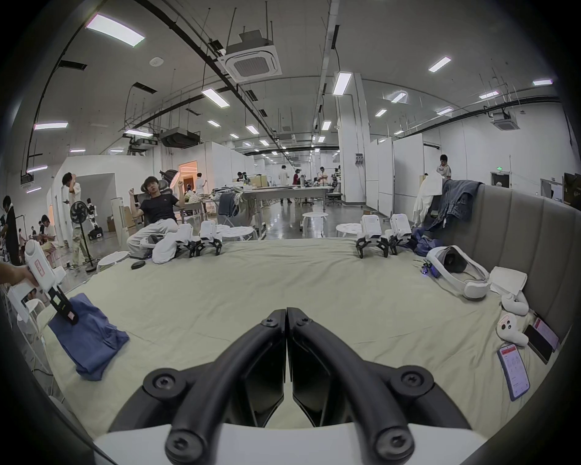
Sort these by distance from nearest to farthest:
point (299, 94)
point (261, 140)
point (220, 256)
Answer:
point (220, 256) < point (299, 94) < point (261, 140)

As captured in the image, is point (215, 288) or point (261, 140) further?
point (261, 140)

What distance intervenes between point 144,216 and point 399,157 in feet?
14.98

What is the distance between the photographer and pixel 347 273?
618mm

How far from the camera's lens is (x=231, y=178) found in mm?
7112

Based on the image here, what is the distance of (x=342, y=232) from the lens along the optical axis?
1.29m

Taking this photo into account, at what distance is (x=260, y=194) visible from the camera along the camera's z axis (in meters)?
2.35

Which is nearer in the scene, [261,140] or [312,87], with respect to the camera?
[312,87]

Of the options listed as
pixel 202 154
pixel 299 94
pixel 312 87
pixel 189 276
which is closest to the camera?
pixel 189 276

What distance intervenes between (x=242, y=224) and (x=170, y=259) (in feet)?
6.21

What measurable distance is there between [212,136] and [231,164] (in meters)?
1.67

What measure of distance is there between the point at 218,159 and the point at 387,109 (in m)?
7.48

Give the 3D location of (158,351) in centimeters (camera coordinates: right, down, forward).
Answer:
(-30.9, 27.7, 26.4)

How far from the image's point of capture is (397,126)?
5.89 metres

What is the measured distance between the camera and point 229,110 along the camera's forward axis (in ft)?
19.04

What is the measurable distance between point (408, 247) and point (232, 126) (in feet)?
27.22

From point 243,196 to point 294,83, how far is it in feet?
18.58

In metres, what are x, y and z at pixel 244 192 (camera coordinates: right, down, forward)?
(-0.629, -0.550, 2.301)

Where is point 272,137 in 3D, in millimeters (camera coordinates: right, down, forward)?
(-793, -4223, 7002)

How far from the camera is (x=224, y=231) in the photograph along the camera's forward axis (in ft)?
4.86

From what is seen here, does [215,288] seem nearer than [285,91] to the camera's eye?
Yes

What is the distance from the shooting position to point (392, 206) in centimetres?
330.2

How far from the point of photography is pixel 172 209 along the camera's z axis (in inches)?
73.85
